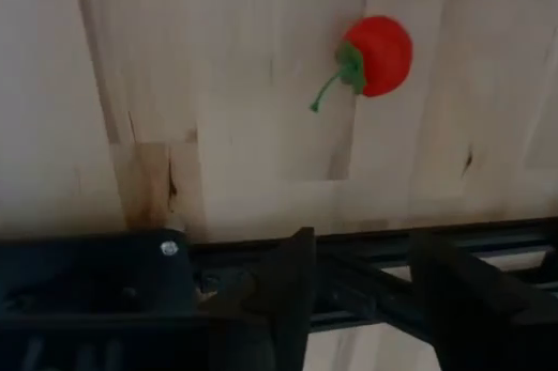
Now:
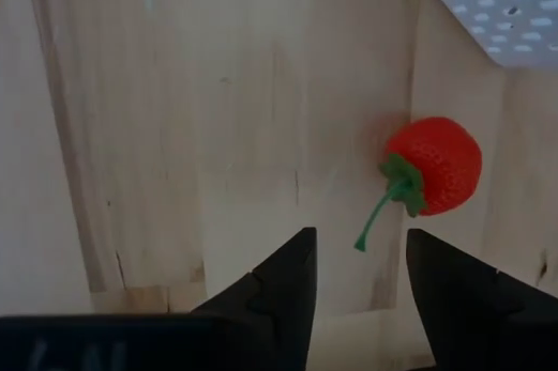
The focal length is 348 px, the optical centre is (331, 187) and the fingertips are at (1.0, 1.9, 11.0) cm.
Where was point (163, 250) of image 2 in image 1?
[165, 115]
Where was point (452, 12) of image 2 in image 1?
out of view
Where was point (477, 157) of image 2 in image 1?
[409, 49]
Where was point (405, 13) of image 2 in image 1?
out of view
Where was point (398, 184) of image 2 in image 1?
[347, 67]
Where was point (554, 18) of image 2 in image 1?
out of view
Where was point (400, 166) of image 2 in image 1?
[350, 53]
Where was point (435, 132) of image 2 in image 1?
[377, 26]
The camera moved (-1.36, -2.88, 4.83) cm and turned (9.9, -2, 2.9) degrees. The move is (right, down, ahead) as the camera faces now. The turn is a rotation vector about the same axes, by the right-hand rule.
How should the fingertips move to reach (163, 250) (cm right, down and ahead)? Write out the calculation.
In image 1: (165, 115)
Lens distortion: small
With the camera's turn undone = (165, 115) rotated by (-9.9, 2, -2.9) degrees = (181, 185)
Parallax in y = 185 − 250 = -65 px
Pixels from centre = 185 − 187 = -2 px
Depth = (focal length × move down − pixels from centre × move ahead) / parallax = (348 × (-2.88) − (-2) × 4.83) / (-65) = (-1002.24 − (-9.66)) / (-65) = -992.58 / (-65) = 15.3 cm
Right of the camera = (x − centre x) × depth / focal length = (163 − 331) × 15.3 / 348 = -7.4 cm
Down from the camera = (y − centre y) × depth / focal length = (250 − 187) × 15.3 / 348 = 2.8 cm
From the fingertips = (right, down, depth) − fingertips = (-7.4, 2.8, 15.3) − (1.0, 1.9, 11.0) = (-8.4, 0.9, 4.3) cm
Would closing now pinch that exact spot? no
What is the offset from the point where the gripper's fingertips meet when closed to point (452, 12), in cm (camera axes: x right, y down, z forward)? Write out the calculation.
In image 1: out of view, so can't triangulate
Depth by eye ≈ 13.8 cm
Right of the camera = (x − centre x) × depth / focal length = (452 − 331) × 13.8 / 348 = 4.8 cm
Down from the camera = (y − centre y) × depth / focal length = (12 − 187) × 13.8 / 348 = -6.9 cm
From the fingertips = (right, down, depth) − fingertips = (4.8, -6.9, 13.8) − (1.0, 1.9, 11.0) = (3.8, -8.8, 2.8) cm
Would closing now pinch that exact spot? no
